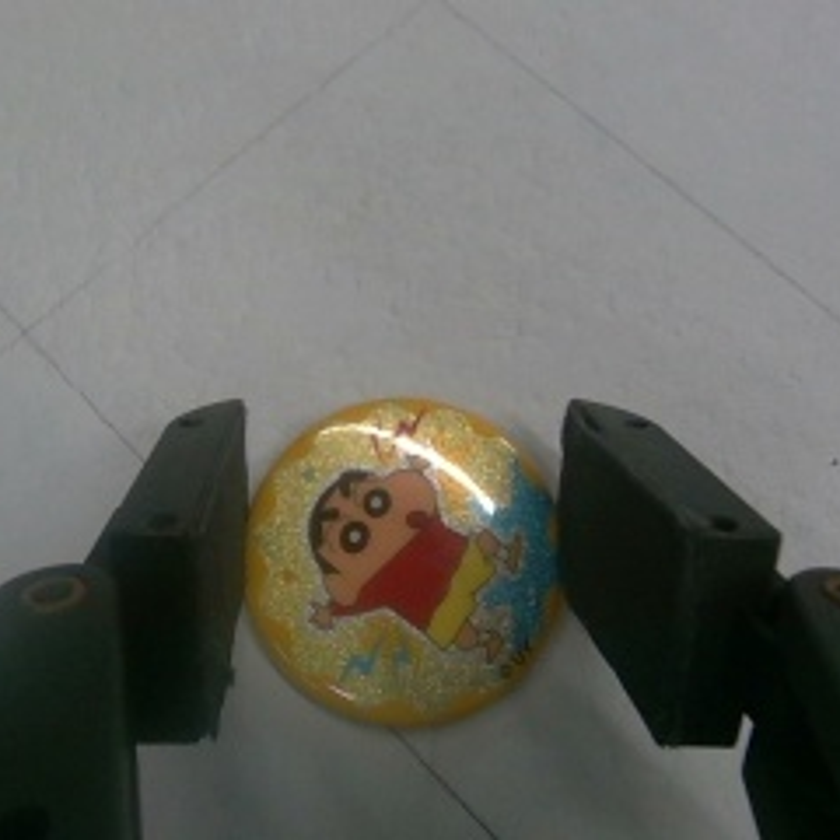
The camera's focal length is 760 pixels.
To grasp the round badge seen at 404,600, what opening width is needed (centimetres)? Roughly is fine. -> It's about 4 cm across.
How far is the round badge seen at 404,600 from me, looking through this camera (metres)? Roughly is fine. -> Depth: 0.08 m.
